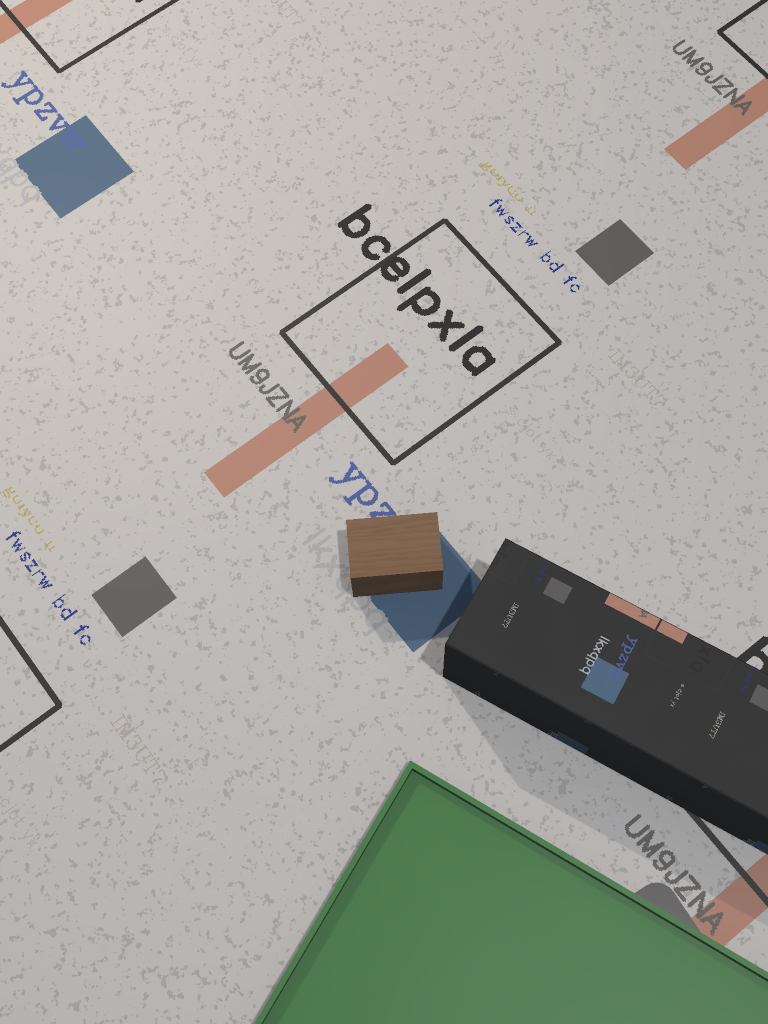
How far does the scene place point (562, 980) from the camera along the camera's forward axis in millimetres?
682

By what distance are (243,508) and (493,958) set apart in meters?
0.28

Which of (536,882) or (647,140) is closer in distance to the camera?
(536,882)

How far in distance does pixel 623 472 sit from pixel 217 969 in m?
0.35

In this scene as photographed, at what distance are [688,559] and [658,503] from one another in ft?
0.12

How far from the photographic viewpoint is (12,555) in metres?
0.77

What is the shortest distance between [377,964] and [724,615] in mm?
266

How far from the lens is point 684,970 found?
2.240 feet

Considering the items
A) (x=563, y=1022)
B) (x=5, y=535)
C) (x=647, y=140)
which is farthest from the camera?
(x=647, y=140)

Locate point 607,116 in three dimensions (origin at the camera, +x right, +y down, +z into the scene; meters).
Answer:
(0.144, -0.254, 0.872)

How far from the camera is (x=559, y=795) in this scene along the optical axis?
2.357ft

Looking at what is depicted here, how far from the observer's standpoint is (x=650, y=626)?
0.68 metres

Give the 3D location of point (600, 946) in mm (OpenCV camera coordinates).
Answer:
(110, 220, 688)

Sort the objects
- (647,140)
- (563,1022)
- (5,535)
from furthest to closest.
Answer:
(647,140), (5,535), (563,1022)

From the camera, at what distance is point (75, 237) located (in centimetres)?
84.9

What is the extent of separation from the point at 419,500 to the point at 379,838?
0.19 metres

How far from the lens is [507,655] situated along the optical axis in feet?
2.22

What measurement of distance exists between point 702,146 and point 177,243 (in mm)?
338

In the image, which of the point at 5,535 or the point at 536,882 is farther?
the point at 5,535

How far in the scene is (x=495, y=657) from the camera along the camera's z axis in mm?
676

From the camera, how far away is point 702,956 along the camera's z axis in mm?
685

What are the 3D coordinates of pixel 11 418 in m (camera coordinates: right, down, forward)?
(-0.221, -0.055, 0.805)
